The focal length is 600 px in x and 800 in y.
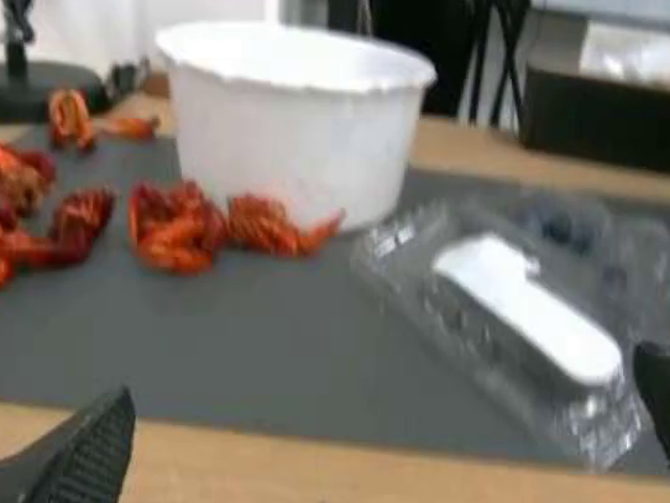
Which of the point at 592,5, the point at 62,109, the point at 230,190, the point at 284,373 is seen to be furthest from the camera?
the point at 592,5

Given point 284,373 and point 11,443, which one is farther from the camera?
point 284,373

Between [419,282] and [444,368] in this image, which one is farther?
[419,282]

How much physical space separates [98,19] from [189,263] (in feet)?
1.746

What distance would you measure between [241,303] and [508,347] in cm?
15.8

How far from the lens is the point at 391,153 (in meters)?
0.470

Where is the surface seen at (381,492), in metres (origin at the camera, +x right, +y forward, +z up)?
(0.020, 0.252, -0.077)

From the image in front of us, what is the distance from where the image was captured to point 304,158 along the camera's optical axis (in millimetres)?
430

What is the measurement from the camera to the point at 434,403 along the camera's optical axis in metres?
0.307

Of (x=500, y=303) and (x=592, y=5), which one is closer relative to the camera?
(x=500, y=303)

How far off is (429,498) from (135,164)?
1.307ft

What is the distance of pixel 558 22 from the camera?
262.4 centimetres

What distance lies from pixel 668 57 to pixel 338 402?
0.642 meters

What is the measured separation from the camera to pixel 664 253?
1.391ft

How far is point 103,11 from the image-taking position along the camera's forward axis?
0.812 m

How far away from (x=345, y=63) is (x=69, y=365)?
37.6cm

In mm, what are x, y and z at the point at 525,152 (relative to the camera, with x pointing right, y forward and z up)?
(235, 765, 90)

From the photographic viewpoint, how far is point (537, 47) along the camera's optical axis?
8.717ft

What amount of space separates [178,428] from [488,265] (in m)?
0.204

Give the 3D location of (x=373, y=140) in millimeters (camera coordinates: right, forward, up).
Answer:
(28, 447, 59)

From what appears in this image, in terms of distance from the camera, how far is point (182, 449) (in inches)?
10.28

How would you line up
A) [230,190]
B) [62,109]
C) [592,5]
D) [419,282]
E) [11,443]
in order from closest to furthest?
[11,443] → [419,282] → [230,190] → [62,109] → [592,5]

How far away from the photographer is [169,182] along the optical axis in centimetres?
53.2
